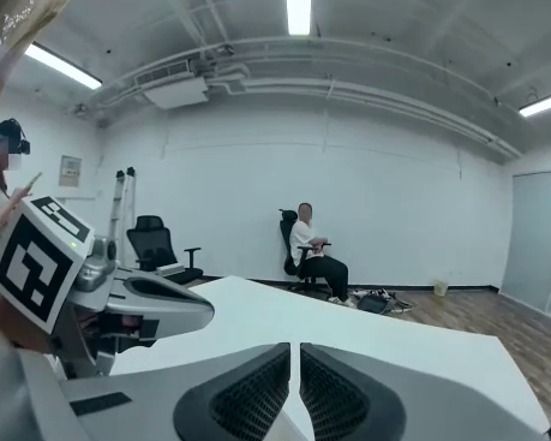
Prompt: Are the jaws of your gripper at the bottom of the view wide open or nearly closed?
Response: Nearly closed

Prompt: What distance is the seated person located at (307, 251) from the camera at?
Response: 2.08 meters

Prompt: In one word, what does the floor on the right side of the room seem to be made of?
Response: Wood

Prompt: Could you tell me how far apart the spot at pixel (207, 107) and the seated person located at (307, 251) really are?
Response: 2.67 meters

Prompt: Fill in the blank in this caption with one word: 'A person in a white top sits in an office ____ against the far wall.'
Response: Chair

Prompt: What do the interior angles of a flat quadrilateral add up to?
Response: 360 degrees

